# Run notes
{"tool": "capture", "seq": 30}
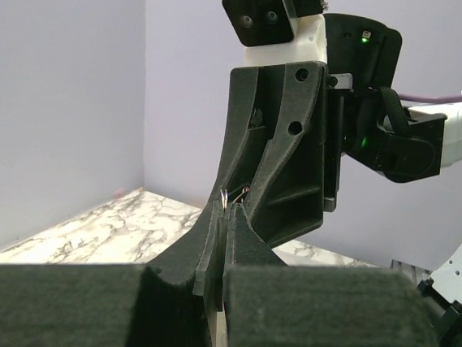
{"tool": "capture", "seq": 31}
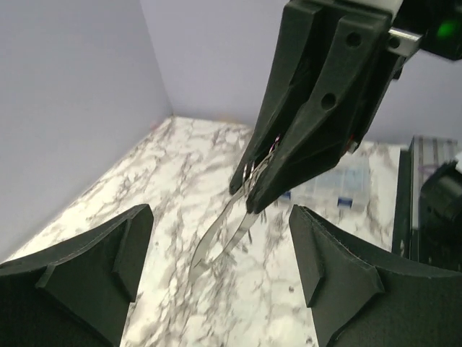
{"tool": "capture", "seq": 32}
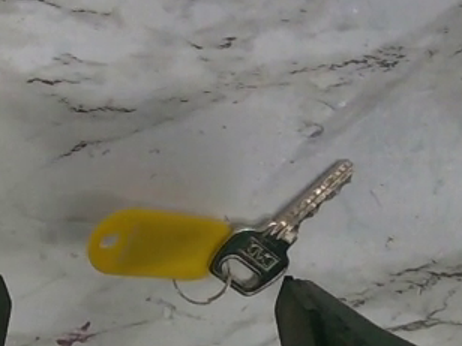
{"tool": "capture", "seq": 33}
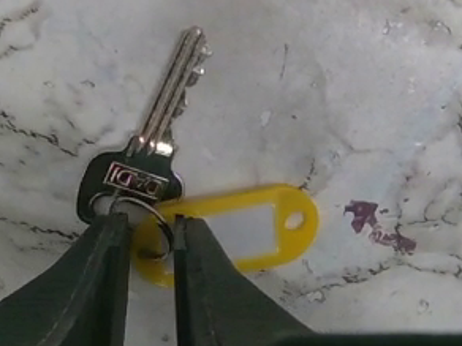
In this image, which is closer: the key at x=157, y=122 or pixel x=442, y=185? the key at x=157, y=122
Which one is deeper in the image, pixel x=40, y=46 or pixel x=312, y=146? pixel x=312, y=146
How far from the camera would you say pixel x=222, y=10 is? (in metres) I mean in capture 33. 0.140 m
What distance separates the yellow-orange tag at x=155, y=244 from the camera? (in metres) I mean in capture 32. 0.175 m
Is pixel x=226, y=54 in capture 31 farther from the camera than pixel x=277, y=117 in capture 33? yes
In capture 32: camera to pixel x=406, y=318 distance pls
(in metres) 0.208 m
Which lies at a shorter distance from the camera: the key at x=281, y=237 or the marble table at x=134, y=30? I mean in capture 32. the marble table
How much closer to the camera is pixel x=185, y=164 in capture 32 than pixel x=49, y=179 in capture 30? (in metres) 0.550 m
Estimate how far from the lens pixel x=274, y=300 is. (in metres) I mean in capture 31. 0.452 m
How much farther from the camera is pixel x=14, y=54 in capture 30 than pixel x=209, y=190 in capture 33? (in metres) 0.431 m
